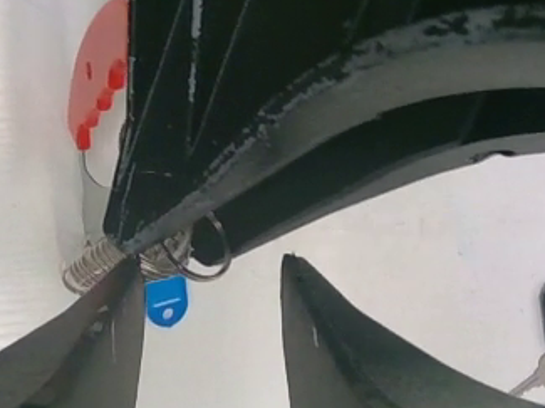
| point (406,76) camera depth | 3.9 inches |
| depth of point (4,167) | 10.7 inches |
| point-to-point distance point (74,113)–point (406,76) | 8.1 inches |
